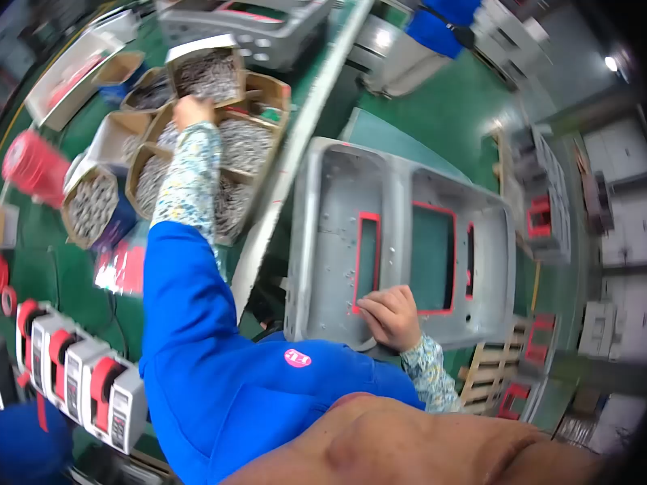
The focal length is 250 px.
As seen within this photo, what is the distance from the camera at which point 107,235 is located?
15.00 inches

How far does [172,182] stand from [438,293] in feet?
2.40

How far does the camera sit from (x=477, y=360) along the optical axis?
5.006 ft

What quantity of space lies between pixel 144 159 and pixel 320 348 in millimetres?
510

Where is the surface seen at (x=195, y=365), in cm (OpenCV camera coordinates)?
(-9.8, 9.6, 15.8)

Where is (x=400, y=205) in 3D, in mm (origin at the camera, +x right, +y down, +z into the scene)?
(144, -68, 442)

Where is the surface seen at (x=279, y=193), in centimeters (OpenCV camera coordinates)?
(-10.0, -11.5, 56.4)

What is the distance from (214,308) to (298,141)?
0.48 metres

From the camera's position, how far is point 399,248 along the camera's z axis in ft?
1.43

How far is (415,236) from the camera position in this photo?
0.68m

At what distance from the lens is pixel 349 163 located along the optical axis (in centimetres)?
50.1

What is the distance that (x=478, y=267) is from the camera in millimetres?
649

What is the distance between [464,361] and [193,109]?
7.353 ft

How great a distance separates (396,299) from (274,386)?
8.61 inches

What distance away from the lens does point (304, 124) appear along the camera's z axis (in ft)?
1.97

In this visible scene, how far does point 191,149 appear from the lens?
12.36 inches

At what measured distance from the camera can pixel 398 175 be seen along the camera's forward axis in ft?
1.47
